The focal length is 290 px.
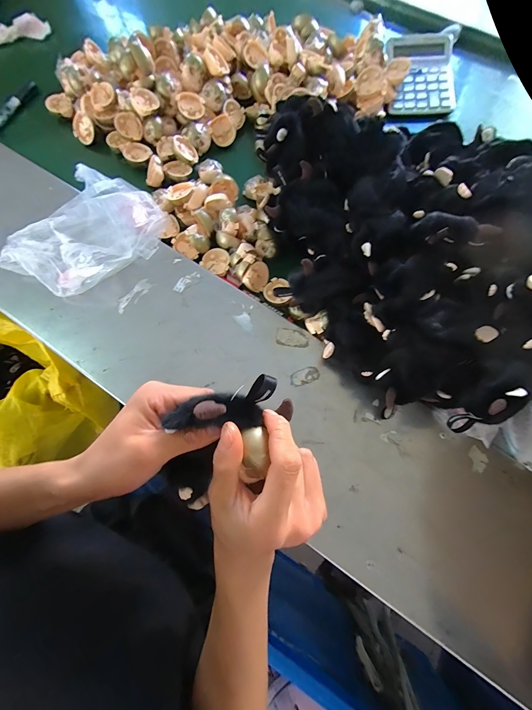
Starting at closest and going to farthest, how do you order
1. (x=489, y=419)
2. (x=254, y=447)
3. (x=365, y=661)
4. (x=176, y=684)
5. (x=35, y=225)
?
(x=254, y=447) → (x=176, y=684) → (x=489, y=419) → (x=35, y=225) → (x=365, y=661)

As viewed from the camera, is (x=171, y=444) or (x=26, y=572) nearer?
(x=171, y=444)

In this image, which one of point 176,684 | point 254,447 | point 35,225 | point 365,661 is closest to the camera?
point 254,447

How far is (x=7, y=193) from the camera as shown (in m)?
0.594

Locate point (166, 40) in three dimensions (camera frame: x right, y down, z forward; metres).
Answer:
(-0.185, -0.587, 0.533)

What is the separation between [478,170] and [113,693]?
683 millimetres

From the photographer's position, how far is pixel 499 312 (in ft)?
1.092

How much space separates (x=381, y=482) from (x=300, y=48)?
0.787m

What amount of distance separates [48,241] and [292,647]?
82.2cm

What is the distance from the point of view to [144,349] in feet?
1.413

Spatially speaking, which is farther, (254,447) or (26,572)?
(26,572)

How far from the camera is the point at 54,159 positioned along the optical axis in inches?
23.70

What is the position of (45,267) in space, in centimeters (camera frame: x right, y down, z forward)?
(-34.5, -13.7, 44.6)

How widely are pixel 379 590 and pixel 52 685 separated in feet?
1.061

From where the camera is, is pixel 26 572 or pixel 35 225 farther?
pixel 35 225

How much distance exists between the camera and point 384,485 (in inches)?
14.54

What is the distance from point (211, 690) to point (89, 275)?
0.502 metres

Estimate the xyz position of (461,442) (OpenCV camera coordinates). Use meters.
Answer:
(0.266, 0.119, 0.388)

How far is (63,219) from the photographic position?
0.437 m

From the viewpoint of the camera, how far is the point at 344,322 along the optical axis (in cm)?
39.6

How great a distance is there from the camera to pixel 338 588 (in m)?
0.867

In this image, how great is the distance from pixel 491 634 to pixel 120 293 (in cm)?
65.0

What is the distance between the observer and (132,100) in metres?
0.528
